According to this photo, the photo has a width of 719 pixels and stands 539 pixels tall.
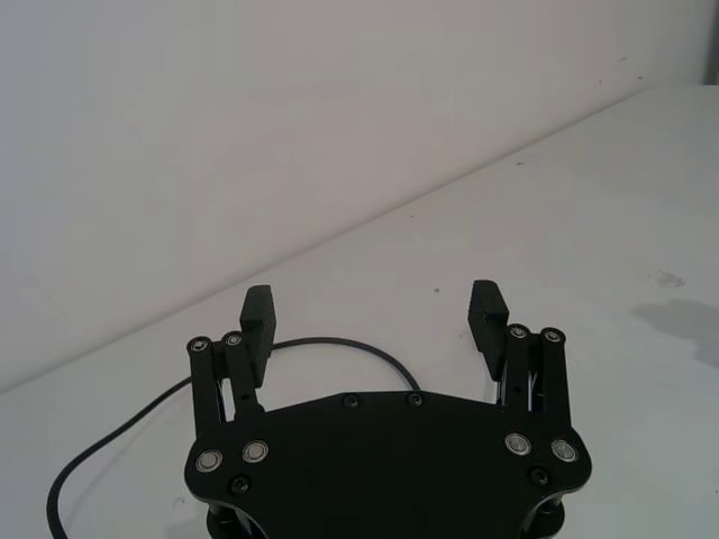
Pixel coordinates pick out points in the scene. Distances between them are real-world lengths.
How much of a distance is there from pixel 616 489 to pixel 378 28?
0.47 meters

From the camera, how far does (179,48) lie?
38.7 cm

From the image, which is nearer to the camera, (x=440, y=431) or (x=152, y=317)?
(x=440, y=431)

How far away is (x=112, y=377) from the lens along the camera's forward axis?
410 millimetres

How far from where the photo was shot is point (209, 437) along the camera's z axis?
116 mm

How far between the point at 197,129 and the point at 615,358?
1.350 ft

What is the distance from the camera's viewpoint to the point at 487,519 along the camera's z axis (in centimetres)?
9.7

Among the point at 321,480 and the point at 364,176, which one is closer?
the point at 321,480

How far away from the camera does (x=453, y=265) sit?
46.5cm

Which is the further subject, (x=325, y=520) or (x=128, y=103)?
(x=128, y=103)

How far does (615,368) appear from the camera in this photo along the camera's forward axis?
1.053 ft

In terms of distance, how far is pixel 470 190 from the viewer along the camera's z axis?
61.7cm

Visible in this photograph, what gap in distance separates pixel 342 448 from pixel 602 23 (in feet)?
2.56

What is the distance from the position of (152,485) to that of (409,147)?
1.491 feet

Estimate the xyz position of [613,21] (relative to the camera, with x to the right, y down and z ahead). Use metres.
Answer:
(0.390, -0.381, 0.667)

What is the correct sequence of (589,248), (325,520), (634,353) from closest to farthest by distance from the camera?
(325,520) → (634,353) → (589,248)

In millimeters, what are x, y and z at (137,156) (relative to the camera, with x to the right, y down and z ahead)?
(-201, -105, 400)

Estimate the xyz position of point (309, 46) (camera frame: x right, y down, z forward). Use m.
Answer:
(-0.050, -0.229, 0.448)

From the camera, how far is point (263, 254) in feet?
1.67

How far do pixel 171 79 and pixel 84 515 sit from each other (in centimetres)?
35.1

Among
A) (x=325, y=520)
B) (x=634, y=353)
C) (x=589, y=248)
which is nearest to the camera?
(x=325, y=520)

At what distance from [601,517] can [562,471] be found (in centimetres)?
17.5

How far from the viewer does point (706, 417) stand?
0.28m
